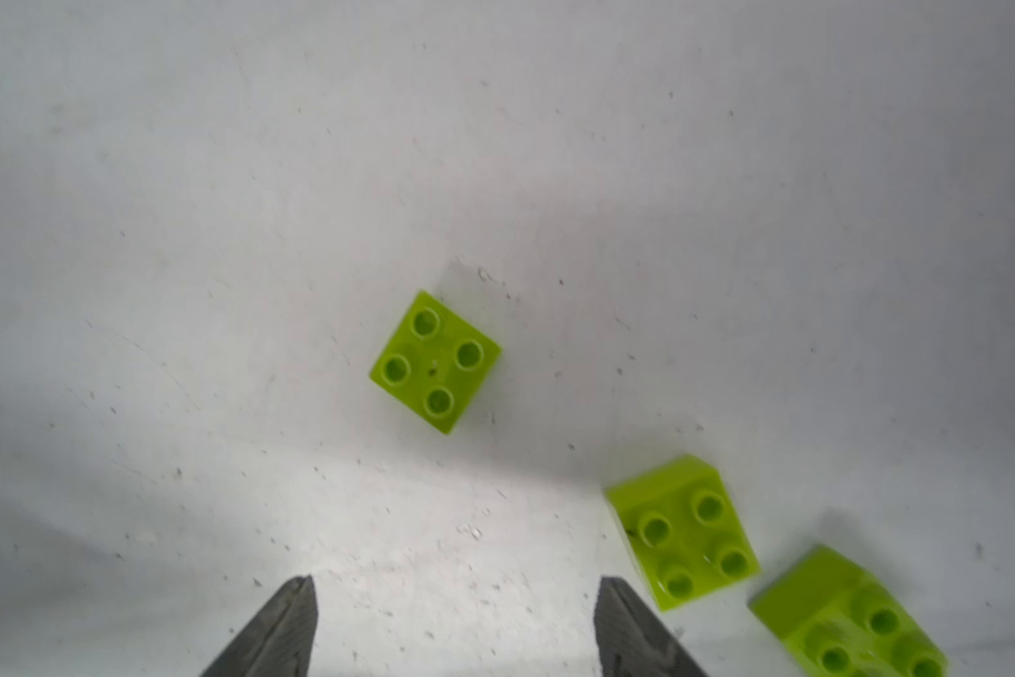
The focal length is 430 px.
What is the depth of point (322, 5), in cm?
15.7
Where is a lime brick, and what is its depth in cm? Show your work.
Location: (675, 512)
Opposite edges: (633, 552), (733, 508)
Size in pixels = sqrt((733 - 633)^2 + (552 - 508)^2) = 109 px
Real size ≈ 3.1 cm
Depth = focal length * real size / size in pixels = 430 * 3.1 / 109 = 12.2 cm
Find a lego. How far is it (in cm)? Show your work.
Location: (829, 611)
Opposite edges: (807, 675), (894, 600)
Size in pixels = sqrt((894 - 807)^2 + (675 - 600)^2) = 115 px
Real size ≈ 3.1 cm
Depth = focal length * real size / size in pixels = 430 * 3.1 / 115 = 11.6 cm
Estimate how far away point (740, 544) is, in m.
0.12
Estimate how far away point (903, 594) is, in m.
0.14
